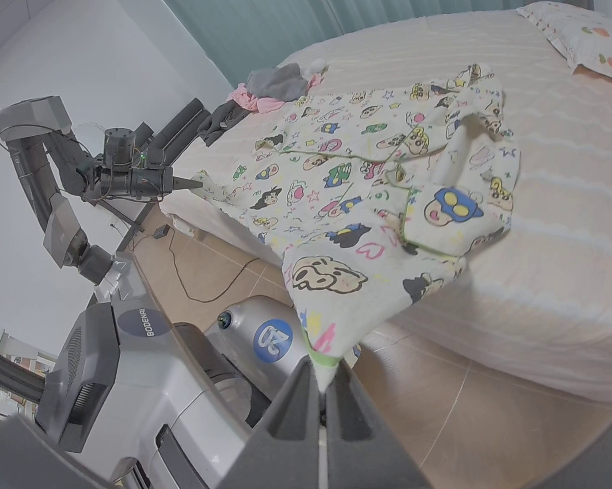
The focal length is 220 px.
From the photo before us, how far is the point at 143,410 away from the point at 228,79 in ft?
10.219

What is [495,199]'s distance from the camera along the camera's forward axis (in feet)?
0.641

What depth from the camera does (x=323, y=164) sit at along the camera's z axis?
1.189 feet

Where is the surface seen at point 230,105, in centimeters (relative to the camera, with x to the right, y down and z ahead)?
(-32.3, -58.0, 80.3)

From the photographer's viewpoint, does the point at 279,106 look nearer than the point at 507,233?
No

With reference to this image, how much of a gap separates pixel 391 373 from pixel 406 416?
0.119m

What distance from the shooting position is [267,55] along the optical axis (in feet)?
5.635

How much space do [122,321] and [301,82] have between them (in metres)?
0.811

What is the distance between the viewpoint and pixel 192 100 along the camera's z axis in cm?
212.1

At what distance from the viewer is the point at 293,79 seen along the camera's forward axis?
0.658 meters

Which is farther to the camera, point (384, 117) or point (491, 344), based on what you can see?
point (384, 117)

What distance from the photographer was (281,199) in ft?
1.265

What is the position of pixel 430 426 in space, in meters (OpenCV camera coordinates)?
(0.296, 0.442, 0.388)

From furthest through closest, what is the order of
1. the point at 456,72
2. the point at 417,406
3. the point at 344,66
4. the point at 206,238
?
the point at 206,238 → the point at 344,66 → the point at 417,406 → the point at 456,72

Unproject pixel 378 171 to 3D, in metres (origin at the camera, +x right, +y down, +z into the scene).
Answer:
(0.106, -0.108, 0.303)

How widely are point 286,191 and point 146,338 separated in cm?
31.2

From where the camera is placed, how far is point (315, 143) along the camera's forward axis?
0.423 meters

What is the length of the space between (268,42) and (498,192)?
234.4 cm

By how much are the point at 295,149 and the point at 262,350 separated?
0.420m

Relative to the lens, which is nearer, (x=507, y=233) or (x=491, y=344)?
(x=507, y=233)

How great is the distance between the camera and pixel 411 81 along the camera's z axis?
15.75 inches

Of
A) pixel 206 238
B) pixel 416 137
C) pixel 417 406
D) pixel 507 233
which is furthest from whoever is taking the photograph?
pixel 206 238

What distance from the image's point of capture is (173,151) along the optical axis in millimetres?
2104
